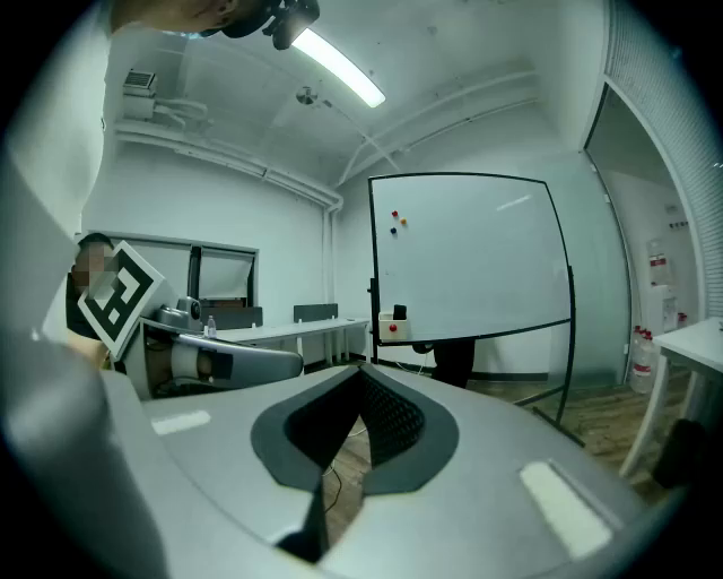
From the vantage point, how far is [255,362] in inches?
4.48

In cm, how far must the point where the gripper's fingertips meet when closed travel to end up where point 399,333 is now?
61.5

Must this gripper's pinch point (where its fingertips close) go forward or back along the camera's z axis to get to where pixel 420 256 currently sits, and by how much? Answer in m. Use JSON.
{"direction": "forward", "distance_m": 0.689}

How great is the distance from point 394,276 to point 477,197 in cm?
64.5

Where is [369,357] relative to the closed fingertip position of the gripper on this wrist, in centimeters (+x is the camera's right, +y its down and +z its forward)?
(13.6, 111.3, 247.4)

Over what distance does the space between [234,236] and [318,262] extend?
1.349m

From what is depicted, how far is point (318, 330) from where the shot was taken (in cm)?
191.5

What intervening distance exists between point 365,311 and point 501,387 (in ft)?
6.832

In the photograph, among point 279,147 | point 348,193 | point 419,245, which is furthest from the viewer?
point 348,193

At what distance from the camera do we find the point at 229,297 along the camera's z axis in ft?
6.483

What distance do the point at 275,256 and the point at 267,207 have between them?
729 mm

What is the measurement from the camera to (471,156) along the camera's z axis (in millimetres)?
1666

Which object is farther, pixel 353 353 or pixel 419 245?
pixel 353 353

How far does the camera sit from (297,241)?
8.428 feet

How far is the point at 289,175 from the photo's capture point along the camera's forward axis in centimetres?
203.9

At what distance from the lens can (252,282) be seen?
7.100ft

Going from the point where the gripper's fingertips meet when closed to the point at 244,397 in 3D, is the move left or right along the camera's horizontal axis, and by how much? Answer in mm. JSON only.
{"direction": "left", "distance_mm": 44}

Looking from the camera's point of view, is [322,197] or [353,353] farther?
[353,353]

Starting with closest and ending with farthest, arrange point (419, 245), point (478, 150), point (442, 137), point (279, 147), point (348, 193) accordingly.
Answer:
point (419, 245) < point (478, 150) < point (442, 137) < point (279, 147) < point (348, 193)

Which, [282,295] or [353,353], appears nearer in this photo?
[282,295]

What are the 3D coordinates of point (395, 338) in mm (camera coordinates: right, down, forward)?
(142, 225, 683)

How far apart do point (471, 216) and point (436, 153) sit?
1.970m

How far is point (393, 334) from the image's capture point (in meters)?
0.684

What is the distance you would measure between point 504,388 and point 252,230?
360.5cm

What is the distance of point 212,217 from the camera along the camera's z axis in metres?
1.632

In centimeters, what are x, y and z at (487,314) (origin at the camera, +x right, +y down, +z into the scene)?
(61.5, 14.9, 72.0)

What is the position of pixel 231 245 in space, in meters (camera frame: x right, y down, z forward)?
(-1.659, -0.488, 1.831)
